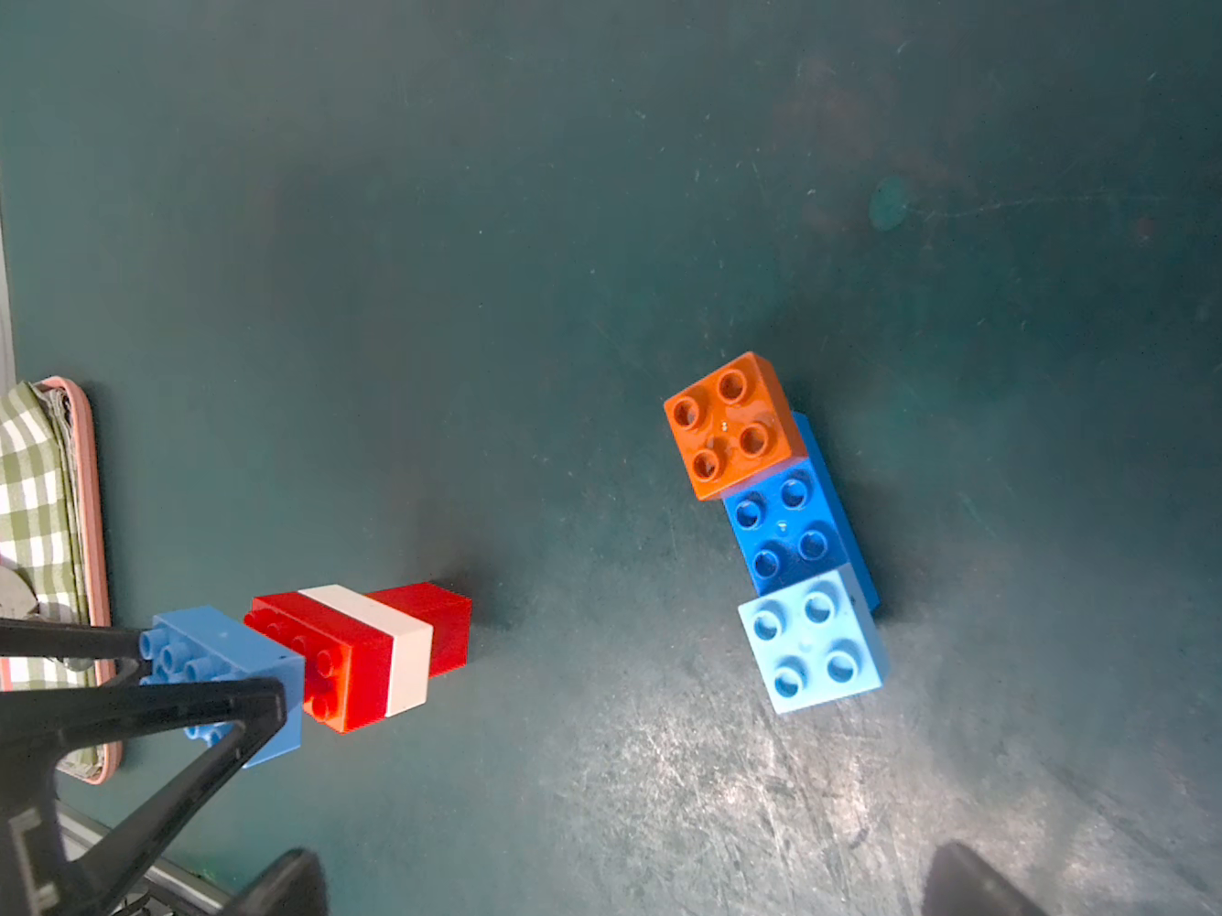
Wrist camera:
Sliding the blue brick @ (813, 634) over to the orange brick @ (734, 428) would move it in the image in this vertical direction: up.
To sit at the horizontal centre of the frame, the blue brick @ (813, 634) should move left.
